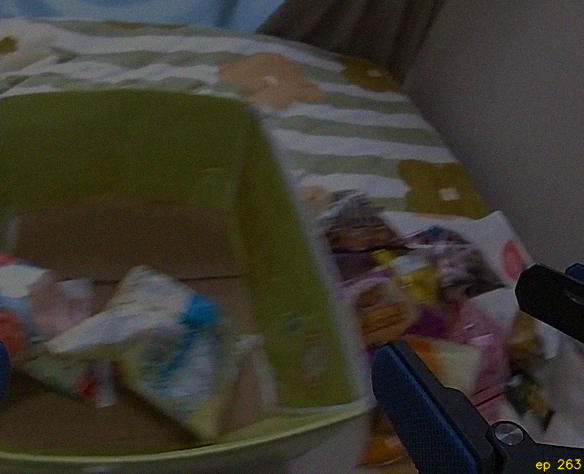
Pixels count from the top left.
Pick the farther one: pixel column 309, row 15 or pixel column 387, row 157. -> Pixel column 309, row 15
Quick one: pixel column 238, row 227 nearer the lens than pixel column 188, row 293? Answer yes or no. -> No
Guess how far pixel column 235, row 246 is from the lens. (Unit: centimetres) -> 42.3 cm
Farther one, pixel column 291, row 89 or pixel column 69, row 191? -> Pixel column 291, row 89
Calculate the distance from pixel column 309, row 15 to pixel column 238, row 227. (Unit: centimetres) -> 118.6 cm
